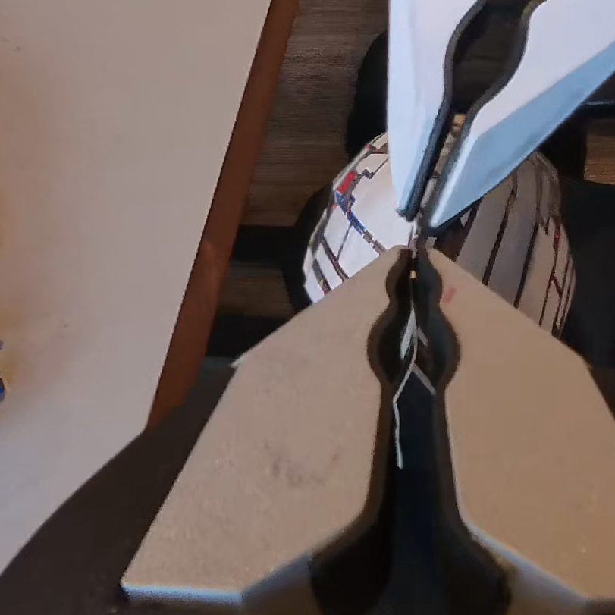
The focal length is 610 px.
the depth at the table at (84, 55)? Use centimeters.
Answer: The camera is 38 cm from the table at (84, 55).
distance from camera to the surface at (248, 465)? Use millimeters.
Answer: I'd estimate 81 mm.
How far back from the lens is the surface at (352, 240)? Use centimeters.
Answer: About 16 cm.
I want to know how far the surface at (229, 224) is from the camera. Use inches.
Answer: Roughly 13 in.
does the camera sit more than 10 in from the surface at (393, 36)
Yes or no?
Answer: no
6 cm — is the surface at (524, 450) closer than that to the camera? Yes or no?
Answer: no
